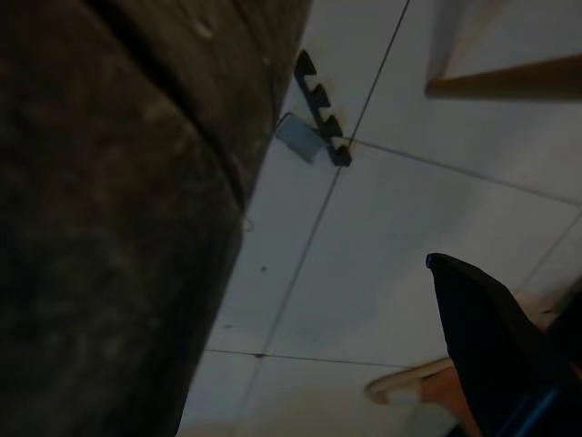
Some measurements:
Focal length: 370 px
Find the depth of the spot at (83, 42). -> approx. 2.4 inches
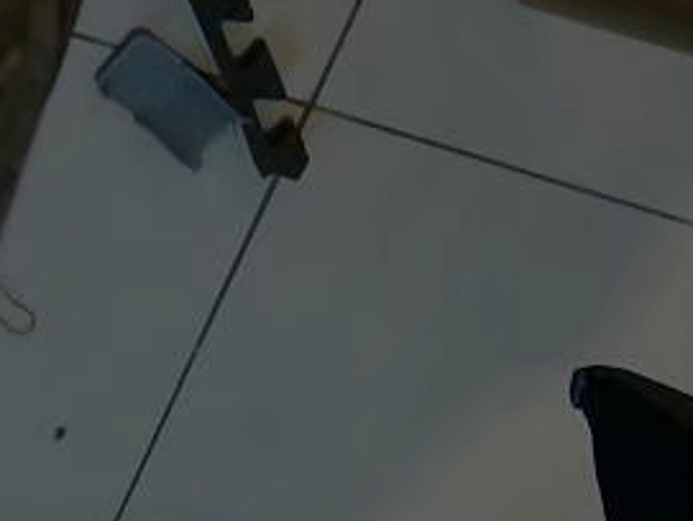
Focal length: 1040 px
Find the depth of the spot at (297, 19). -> approx. 22.8 inches
